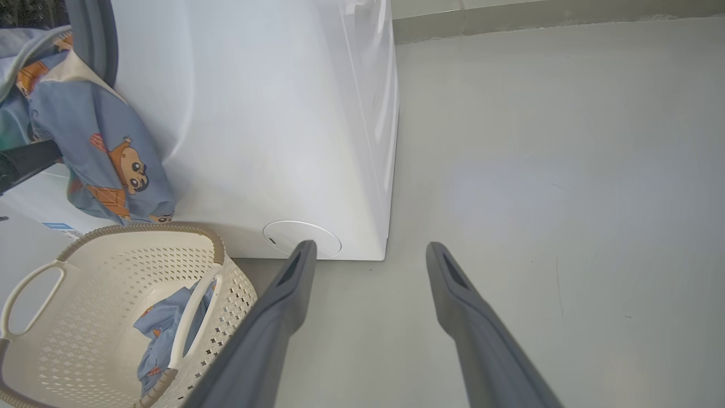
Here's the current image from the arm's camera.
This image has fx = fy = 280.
3D dist the spot at (314,340) to the spot at (558,352):
29.7 cm
distance from camera to the spot at (558,352):
31.0 cm
true distance the spot at (386,218) to the spot at (396,189):
11.3 cm
the spot at (386,218) depth (from camera):
40.0 cm
estimated depth of the spot at (441,90):
64.6 cm
